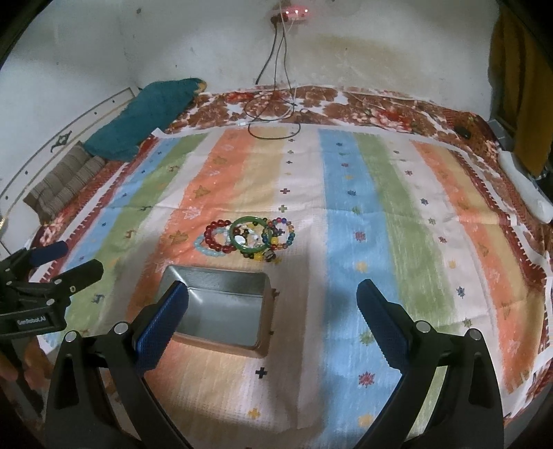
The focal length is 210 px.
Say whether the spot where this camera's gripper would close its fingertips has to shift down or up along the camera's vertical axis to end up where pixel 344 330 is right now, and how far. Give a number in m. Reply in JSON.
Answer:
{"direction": "down", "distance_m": 0.099}

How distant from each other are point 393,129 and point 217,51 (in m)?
0.887

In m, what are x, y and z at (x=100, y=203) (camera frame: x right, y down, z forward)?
(-0.534, -0.068, 0.480)

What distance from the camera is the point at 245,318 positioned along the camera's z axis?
0.878ft

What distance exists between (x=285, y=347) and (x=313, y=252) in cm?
15.4

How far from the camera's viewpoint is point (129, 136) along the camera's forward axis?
65.3cm

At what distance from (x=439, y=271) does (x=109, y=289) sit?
0.590 metres

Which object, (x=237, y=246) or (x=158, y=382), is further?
(x=237, y=246)

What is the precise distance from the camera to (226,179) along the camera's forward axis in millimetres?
483

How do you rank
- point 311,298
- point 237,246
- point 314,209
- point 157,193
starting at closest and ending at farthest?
point 311,298 < point 237,246 < point 314,209 < point 157,193

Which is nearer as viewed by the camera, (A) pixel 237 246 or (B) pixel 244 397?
(B) pixel 244 397

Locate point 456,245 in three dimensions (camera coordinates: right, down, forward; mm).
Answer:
(362, 37, 311)

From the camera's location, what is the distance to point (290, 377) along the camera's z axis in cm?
20.8

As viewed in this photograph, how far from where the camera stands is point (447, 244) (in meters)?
0.315

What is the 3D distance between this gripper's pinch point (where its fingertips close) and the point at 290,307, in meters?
0.166

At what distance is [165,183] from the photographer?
0.496 metres

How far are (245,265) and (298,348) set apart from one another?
15.3 cm

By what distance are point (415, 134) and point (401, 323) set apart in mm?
841

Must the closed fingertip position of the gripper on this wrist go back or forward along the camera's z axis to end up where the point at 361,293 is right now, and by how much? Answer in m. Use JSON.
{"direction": "back", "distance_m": 0.024}

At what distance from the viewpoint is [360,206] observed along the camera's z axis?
15.49 inches

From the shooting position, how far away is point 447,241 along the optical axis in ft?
1.051

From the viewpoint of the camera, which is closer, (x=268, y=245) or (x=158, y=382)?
(x=158, y=382)

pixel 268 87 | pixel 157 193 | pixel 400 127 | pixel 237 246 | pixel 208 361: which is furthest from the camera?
pixel 268 87

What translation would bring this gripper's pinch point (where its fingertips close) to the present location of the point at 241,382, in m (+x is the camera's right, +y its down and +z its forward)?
(-0.043, 0.154, 0.076)

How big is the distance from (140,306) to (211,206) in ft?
0.796

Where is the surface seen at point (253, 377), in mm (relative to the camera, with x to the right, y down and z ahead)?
(-27, 184, 211)

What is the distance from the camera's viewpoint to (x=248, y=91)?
2.858 ft
